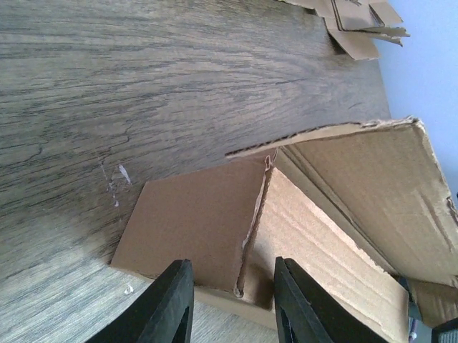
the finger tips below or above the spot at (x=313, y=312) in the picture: above
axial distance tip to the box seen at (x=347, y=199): 6 centimetres
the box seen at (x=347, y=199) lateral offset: right: 6 centimetres
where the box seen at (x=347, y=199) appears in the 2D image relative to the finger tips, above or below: above
